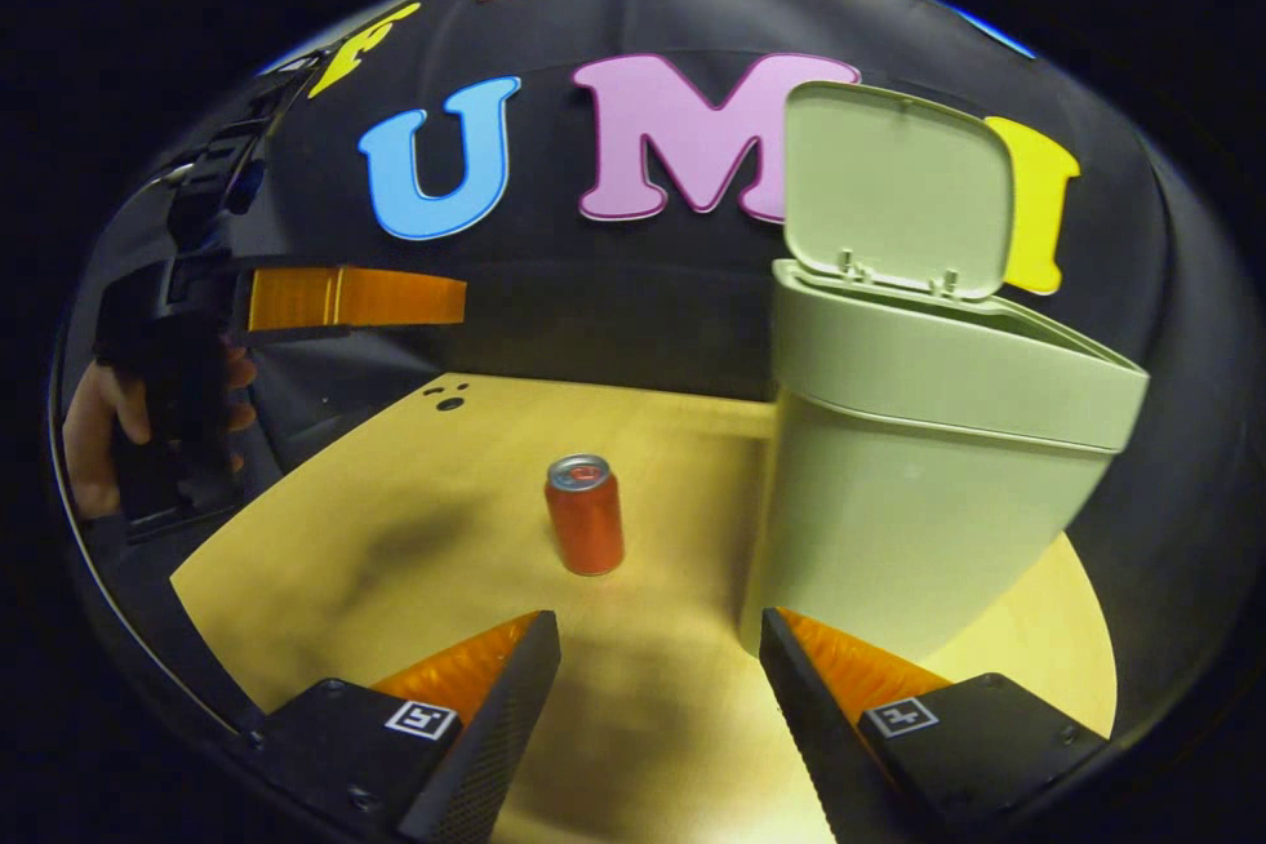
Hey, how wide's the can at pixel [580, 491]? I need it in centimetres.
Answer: 5.8 cm.
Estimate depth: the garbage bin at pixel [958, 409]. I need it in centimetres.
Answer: 12.4 cm.
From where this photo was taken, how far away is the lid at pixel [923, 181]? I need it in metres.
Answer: 0.194 m.
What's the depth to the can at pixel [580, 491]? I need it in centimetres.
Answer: 31.2 cm.
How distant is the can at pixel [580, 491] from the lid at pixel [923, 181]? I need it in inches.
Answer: 15.1 in.
